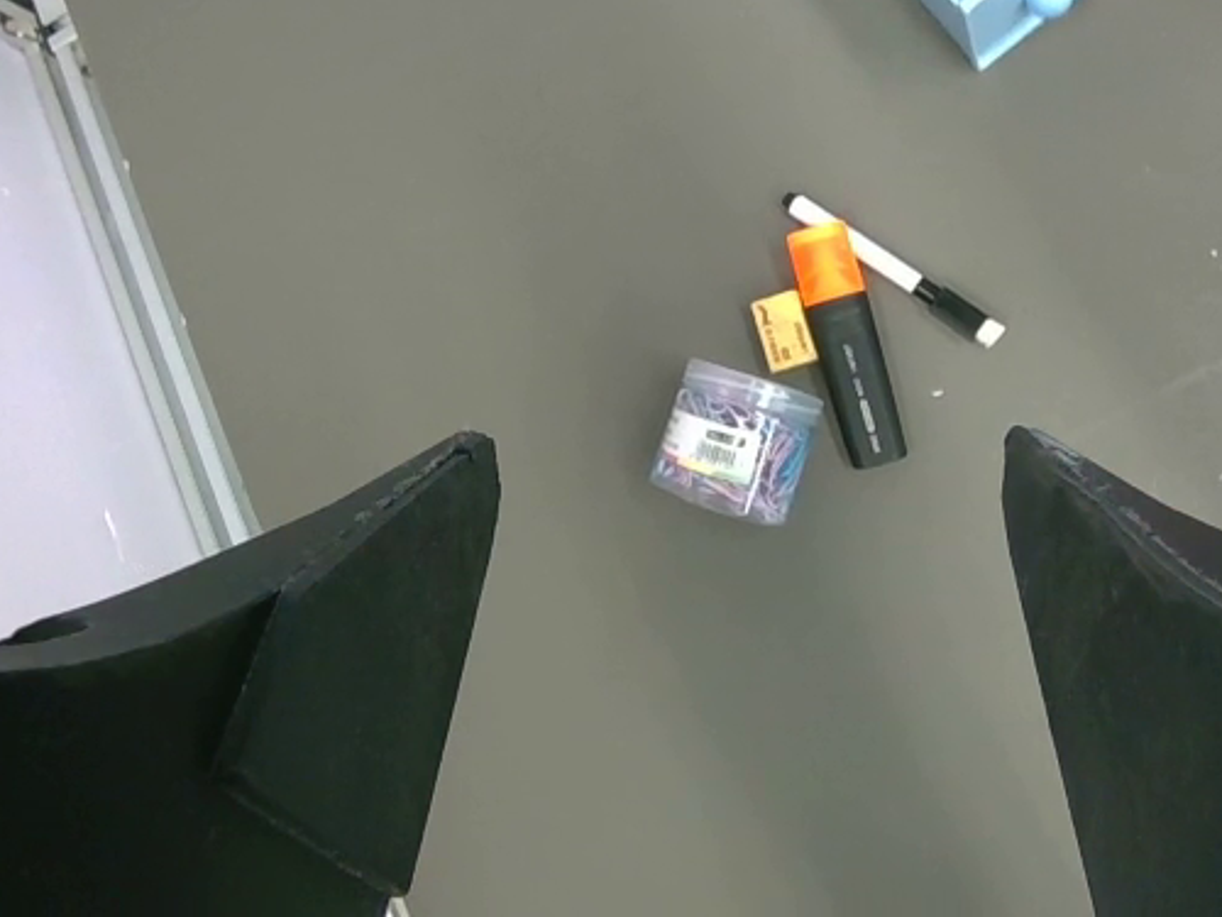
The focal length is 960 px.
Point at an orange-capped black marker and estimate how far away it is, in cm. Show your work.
Pixel: (832, 287)
Opposite edges: (815, 225), (879, 463)
Apparent size = sqrt((879 - 815)^2 + (463 - 225)^2) = 246 px
True size: about 10.5 cm
Distance = focal length * true size / apparent size = 960 * 10.5 / 246 = 41.0 cm
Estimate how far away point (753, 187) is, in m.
0.440
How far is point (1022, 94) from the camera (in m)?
0.424
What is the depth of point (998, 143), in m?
0.423
